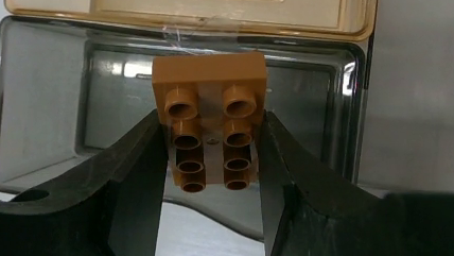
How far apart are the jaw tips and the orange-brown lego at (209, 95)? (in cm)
roughly 2.9 cm

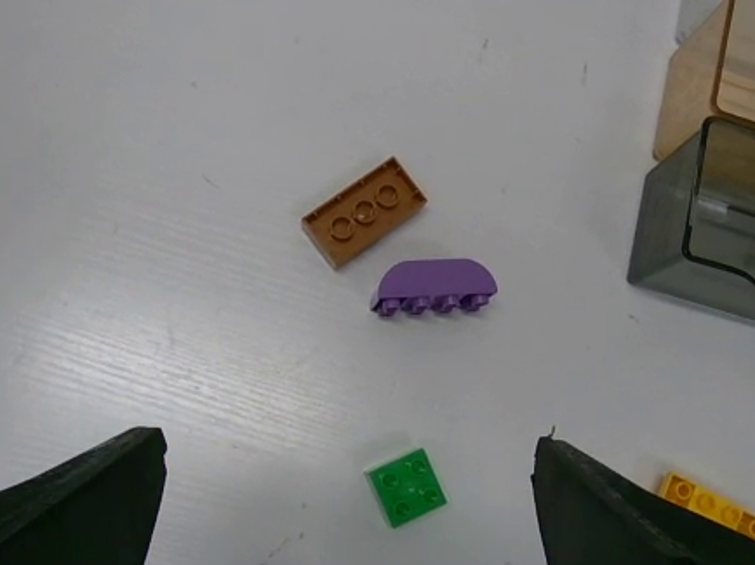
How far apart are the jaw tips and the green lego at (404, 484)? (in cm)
roughly 20.5 cm

